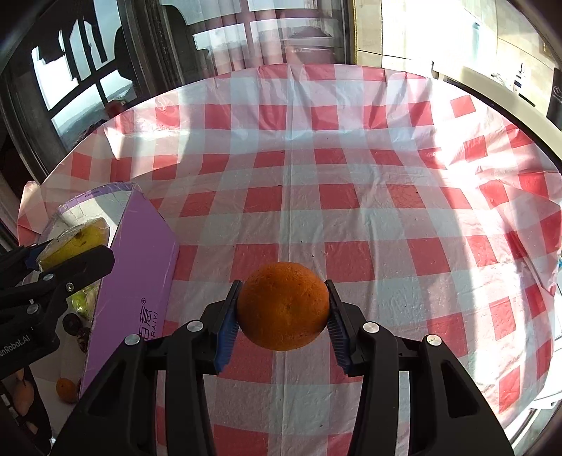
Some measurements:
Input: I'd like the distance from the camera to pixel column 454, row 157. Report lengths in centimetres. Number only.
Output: 32.2
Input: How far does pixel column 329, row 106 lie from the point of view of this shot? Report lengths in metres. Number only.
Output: 0.374
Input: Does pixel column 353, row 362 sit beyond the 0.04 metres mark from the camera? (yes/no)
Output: Yes
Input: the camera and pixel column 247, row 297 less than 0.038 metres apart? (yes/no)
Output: No
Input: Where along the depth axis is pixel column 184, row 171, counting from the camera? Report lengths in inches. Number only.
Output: 16.0
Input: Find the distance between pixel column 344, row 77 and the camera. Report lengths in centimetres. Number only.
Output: 32.7
